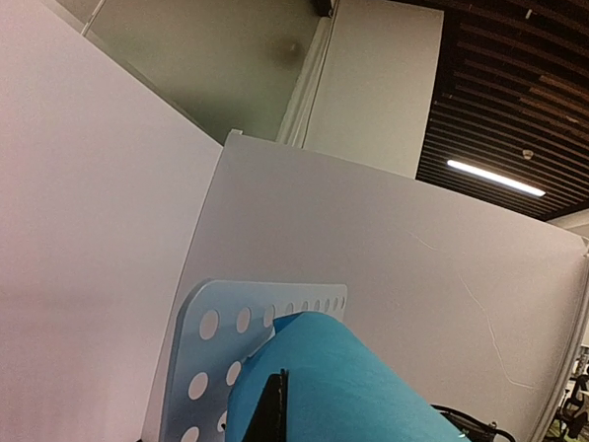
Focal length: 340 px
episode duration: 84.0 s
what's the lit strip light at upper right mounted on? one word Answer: Ceiling
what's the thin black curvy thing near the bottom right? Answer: Looks like a black cable
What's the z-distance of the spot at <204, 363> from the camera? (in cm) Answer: 19.5
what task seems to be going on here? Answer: Can't tell for sure, but the camera is right up by a bright blue object next to a pale blue panel with round holes.
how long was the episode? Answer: The episode lasted 84.0 s.
